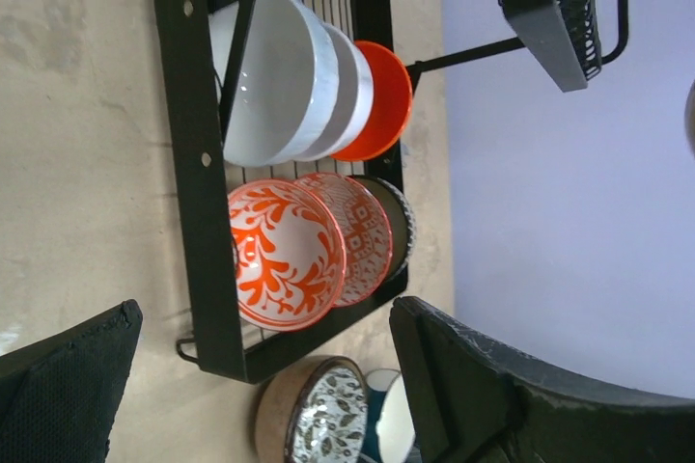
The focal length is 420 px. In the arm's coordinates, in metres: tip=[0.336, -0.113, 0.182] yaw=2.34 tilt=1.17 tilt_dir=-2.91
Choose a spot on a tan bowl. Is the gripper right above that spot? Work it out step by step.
Tan bowl: pixel (320, 375)
Going straight down, the gripper lands at: (66, 287)
Offset right in the picture ≈ 0.187 m
Offset up in the picture ≈ -0.079 m
Picture right, in the arm's axes = (cos(yaw), sin(yaw)) = (cos(2.34), sin(2.34)) = (-0.696, 0.718)
Picture up, in the arm's axes = (-sin(yaw), cos(yaw)) = (-0.718, -0.696)
Move = offset right · picture right + offset up · picture up = 0.187 · (-0.696, 0.718) + (-0.079) · (-0.718, -0.696) = (-0.073, 0.189) m
New position = tip + move = (0.336, -0.113) + (-0.073, 0.189) = (0.263, 0.076) m
Distance to move = √((-0.073)² + 0.189²) = 0.203 m
Lined up (within 0.02 m)? 0.203 ≥ 0.02, so no
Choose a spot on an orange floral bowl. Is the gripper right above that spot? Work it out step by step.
Orange floral bowl: pixel (290, 246)
Going straight down, the gripper lands at: (66, 287)
Offset right in the picture ≈ 0.160 m
Offset up in the picture ≈ 0.032 m
Picture right, in the arm's axes = (cos(yaw), sin(yaw)) = (cos(2.34), sin(2.34)) = (-0.696, 0.718)
Picture up, in the arm's axes = (-sin(yaw), cos(yaw)) = (-0.718, -0.696)
Move = offset right · picture right + offset up · picture up = 0.160 · (-0.696, 0.718) + 0.032 · (-0.718, -0.696) = (-0.134, 0.093) m
New position = tip + move = (0.336, -0.113) + (-0.134, 0.093) = (0.202, -0.020) m
Distance to move = √((-0.134)² + 0.093²) = 0.163 m
Lined up (within 0.02 m)? 0.163 ≥ 0.02, so no
